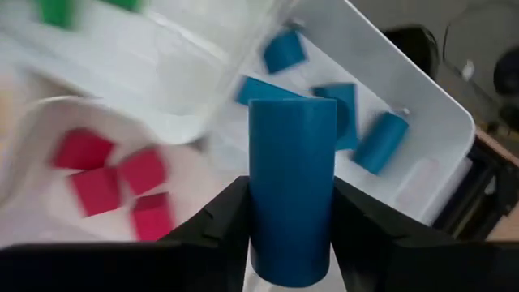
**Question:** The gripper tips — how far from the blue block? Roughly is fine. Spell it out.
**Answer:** three centimetres

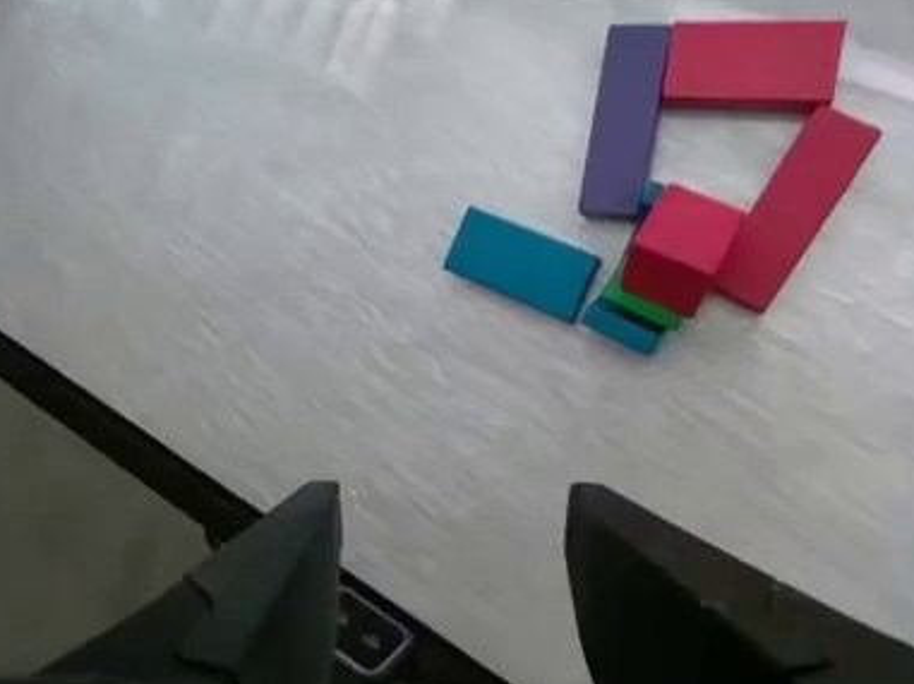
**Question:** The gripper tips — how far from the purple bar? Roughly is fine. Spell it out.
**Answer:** twenty-four centimetres

